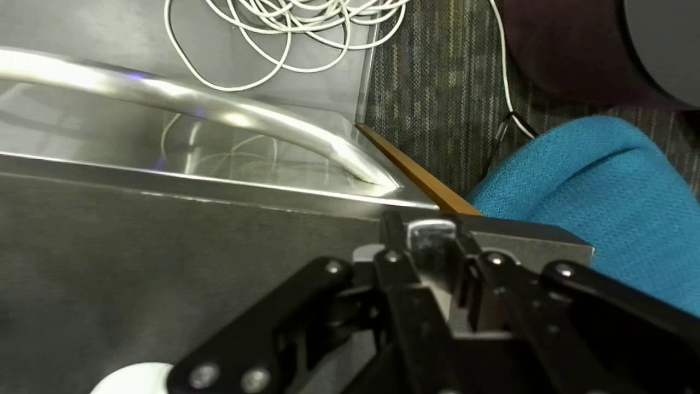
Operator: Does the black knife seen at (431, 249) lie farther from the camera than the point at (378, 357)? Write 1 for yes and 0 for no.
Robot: 1
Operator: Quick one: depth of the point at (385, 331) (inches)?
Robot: 4.1
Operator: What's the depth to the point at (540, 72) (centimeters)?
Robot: 103.8
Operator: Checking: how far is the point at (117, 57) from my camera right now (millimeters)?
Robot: 972
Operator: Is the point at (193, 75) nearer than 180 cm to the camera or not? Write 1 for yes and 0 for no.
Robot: 1
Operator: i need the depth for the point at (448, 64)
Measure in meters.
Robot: 1.089
